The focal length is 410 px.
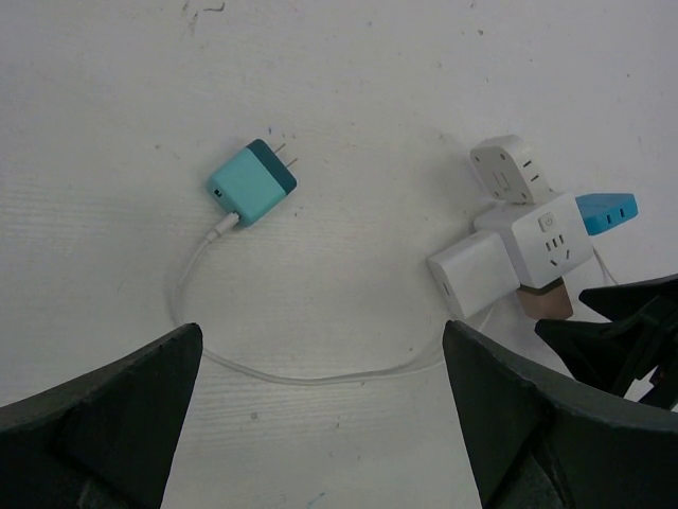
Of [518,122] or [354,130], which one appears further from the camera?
[518,122]

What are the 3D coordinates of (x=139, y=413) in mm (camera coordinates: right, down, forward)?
(-51, 38, 100)

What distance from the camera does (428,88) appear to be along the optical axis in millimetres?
366

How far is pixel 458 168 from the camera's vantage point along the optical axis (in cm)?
37.6

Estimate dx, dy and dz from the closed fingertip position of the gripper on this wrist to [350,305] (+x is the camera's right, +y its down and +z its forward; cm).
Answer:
(1.1, 1.2, 17.0)

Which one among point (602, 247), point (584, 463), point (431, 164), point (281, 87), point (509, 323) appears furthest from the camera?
point (602, 247)

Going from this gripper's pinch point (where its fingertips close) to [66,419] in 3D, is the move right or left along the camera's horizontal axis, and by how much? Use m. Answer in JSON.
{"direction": "left", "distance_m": 0.043}

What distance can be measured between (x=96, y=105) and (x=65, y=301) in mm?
119

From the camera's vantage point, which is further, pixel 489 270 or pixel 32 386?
pixel 489 270

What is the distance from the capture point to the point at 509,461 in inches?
3.67

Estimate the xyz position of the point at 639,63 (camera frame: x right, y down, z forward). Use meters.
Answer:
(0.376, -0.250, 0.523)

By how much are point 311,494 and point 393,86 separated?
327 millimetres

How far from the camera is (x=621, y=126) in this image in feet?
1.63

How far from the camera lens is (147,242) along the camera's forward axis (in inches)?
10.14

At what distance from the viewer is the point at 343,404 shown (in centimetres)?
31.1

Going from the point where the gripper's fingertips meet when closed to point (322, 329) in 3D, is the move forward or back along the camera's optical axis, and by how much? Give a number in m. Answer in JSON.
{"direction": "forward", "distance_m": 0.159}

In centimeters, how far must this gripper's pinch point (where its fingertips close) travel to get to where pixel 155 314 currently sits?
15.6

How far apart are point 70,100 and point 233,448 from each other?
0.24 m

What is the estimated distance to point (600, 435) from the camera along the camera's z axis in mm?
61

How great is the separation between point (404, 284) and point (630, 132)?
0.39m

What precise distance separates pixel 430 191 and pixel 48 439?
0.33 metres

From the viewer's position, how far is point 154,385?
0.357ft

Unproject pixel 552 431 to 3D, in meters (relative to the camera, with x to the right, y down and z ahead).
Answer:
(0.037, 0.031, 0.074)

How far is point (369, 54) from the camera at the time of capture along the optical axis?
340 millimetres

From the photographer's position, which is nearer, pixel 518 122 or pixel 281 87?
pixel 281 87

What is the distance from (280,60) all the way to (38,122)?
161 mm

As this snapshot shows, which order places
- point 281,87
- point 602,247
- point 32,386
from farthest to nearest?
point 602,247, point 281,87, point 32,386
